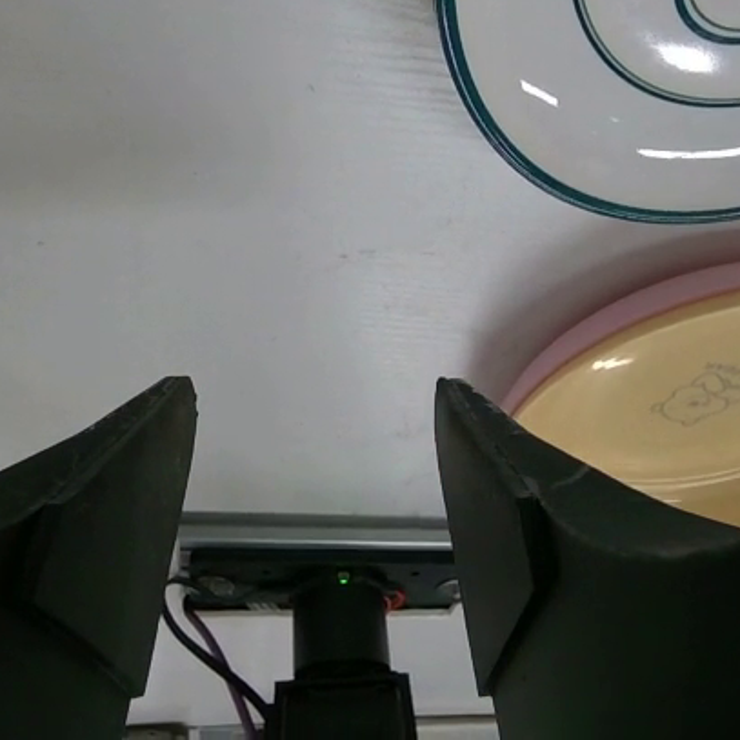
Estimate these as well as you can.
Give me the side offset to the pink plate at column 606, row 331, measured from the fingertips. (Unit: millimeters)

Right 107 millimeters

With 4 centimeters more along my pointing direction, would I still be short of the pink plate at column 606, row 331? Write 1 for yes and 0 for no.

1

